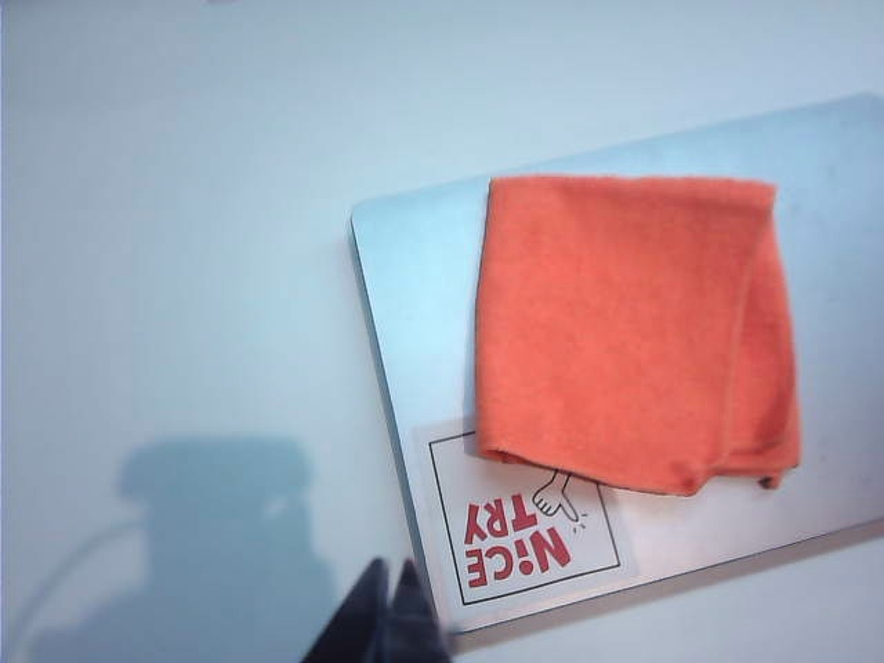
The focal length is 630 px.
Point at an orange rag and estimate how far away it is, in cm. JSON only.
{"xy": [636, 333], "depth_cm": 31.0}
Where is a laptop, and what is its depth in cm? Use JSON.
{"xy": [416, 264], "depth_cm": 33.8}
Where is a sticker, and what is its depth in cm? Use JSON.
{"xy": [518, 522], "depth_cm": 30.0}
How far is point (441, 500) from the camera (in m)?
0.302
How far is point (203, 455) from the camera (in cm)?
32.9
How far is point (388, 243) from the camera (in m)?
0.342
